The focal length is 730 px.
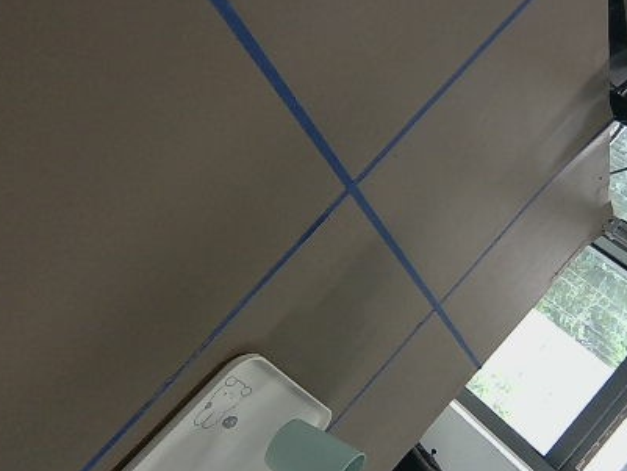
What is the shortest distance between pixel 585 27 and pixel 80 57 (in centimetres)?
62.5

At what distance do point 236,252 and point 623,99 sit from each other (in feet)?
2.622

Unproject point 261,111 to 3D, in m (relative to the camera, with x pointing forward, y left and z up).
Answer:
(0.565, 0.040, 0.096)

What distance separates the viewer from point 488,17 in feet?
2.270

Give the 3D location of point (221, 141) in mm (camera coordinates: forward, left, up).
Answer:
(558, 70, 71)

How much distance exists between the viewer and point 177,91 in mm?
501

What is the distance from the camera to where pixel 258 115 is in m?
0.567

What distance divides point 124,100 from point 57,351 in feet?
0.706

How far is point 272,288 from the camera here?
28.58 inches

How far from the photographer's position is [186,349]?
69.3cm

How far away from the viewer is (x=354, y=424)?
1097 mm

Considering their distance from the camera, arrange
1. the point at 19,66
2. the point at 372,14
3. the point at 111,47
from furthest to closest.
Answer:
1. the point at 372,14
2. the point at 111,47
3. the point at 19,66

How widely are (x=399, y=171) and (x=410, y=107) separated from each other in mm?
80

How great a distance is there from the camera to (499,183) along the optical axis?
935 millimetres

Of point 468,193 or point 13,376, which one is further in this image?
point 468,193

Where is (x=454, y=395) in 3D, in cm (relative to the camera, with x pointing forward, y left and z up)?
(135.9, -26.5, -30.0)

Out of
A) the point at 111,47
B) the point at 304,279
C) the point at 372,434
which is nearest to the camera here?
the point at 111,47

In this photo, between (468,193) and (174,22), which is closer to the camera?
(174,22)

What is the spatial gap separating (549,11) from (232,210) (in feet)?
1.368

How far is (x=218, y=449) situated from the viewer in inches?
33.20

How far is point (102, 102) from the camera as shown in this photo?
468 millimetres

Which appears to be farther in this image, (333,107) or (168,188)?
(333,107)

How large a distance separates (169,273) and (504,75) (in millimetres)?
421
